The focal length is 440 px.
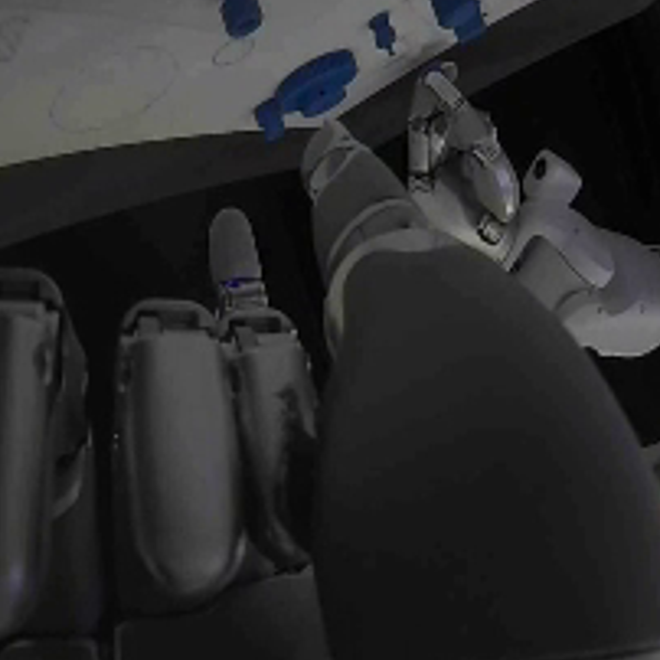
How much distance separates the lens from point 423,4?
0.766ft

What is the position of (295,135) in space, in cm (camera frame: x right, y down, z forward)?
(-3.7, -16.5, 44.7)

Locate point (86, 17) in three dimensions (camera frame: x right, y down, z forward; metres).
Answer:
(-0.085, -0.086, 0.124)

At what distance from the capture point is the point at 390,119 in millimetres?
600

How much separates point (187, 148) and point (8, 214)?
0.456ft

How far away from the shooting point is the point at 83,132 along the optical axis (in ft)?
0.653

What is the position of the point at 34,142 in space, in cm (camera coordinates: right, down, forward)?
(-14.4, -7.2, 17.7)

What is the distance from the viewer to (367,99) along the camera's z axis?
435 mm

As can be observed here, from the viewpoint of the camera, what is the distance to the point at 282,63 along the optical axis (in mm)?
251

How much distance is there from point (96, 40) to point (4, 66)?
0.118 ft

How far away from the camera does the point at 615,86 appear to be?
3.632ft

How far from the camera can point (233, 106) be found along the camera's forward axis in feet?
0.912

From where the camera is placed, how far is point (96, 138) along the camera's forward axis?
0.702 ft

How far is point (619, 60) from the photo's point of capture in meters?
1.081
